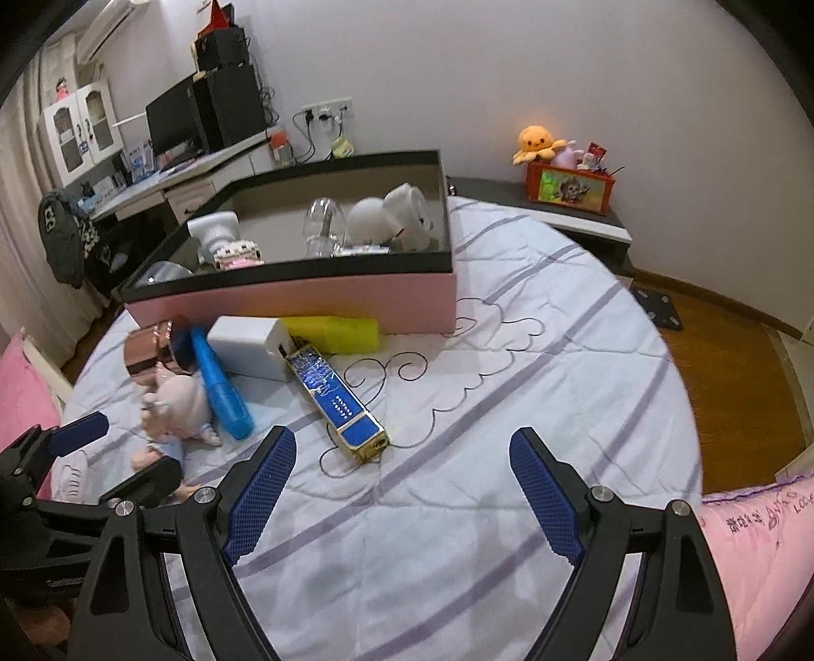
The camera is 14.5 cm above the bed.
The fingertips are 2.4 cm off the bed.
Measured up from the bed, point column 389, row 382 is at 0.0 cm.
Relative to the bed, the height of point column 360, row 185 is 2.2 cm.
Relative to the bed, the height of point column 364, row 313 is 2.0 cm.
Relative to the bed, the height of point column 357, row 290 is 3.6 cm.
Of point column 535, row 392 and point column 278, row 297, point column 278, row 297 is higher.
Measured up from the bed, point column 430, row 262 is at 5.1 cm.
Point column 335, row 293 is 3.5 cm above the bed.
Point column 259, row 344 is 3.3 cm above the bed.
